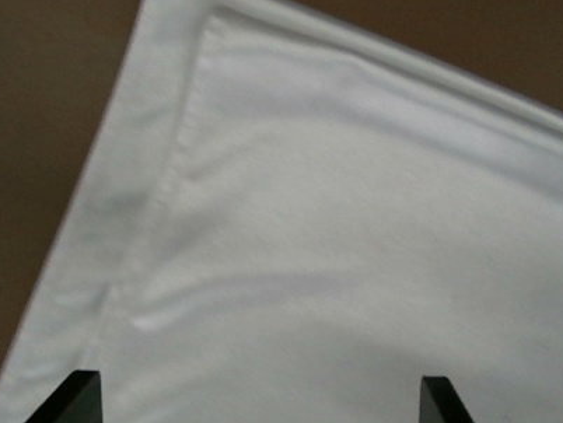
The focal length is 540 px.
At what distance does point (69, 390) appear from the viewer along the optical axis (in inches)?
5.47

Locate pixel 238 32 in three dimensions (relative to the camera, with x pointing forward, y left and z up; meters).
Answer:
(0.303, 0.024, 0.101)

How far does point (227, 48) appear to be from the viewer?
30.4cm

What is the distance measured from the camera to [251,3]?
11.91 inches

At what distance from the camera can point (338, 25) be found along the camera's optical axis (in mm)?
301

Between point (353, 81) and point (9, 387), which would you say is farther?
point (9, 387)

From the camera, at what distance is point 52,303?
31.8 cm

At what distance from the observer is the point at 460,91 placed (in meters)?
0.298

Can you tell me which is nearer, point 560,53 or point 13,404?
point 560,53

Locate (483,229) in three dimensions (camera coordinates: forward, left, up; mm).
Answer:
(302, -114, -10)

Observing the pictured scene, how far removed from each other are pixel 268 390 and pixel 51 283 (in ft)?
0.458

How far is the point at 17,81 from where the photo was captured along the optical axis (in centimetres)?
31.2

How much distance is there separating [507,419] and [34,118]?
12.70 inches

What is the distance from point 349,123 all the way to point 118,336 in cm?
18.0

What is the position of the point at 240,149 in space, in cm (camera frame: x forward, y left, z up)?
(30.7, 2.3, 3.5)

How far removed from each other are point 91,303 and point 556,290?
0.266 metres

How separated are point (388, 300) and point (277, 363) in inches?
2.87

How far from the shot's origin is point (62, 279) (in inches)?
12.48

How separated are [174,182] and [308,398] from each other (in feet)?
0.478

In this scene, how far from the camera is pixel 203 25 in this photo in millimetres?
304
